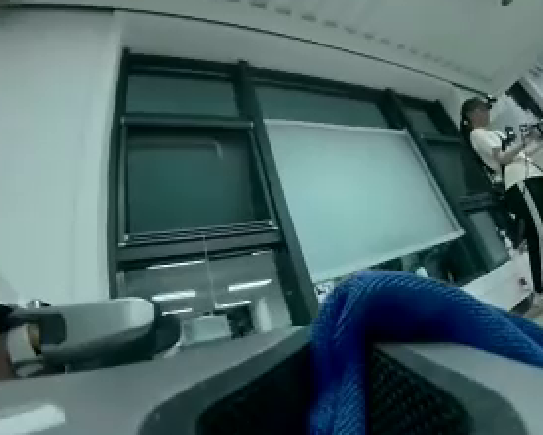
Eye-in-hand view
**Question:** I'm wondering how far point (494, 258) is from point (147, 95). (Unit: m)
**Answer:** 3.299 meters.

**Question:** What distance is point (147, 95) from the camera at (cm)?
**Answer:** 207.6 centimeters.

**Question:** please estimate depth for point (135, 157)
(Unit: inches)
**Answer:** 69.8 inches.

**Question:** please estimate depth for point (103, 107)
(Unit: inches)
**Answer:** 55.0 inches.

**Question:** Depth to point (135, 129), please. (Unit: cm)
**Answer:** 176.8 centimeters.

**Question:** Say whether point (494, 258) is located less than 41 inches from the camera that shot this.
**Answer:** No.

